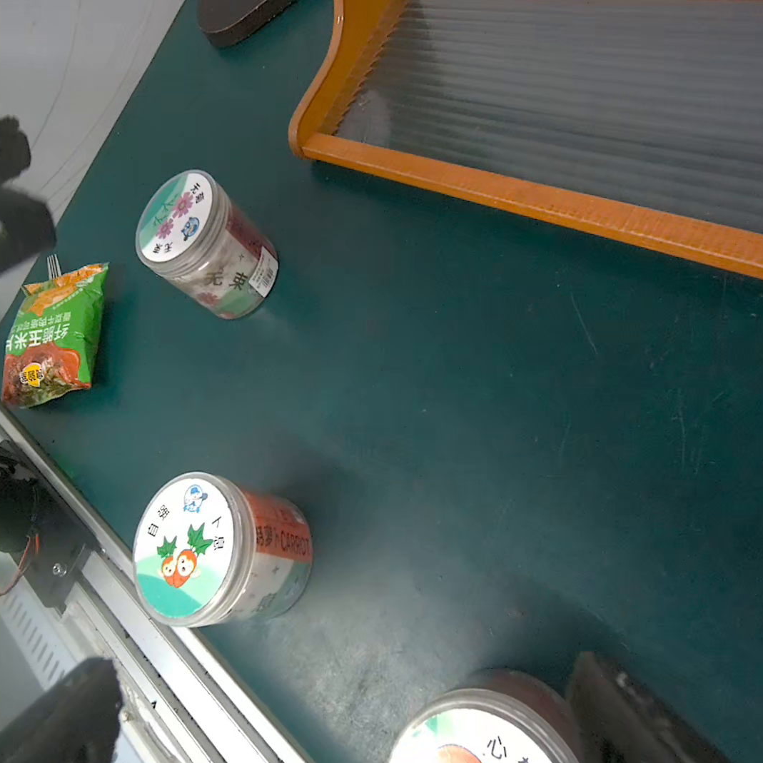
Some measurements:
| Up/down (gripper camera) from the tool axis to the jar seen at (200,242) | up |
| the jar seen at (200,242) side relative to gripper (left/right) | left |
| end effector to the jar seen at (200,242) axial (cm) | 31.8 |
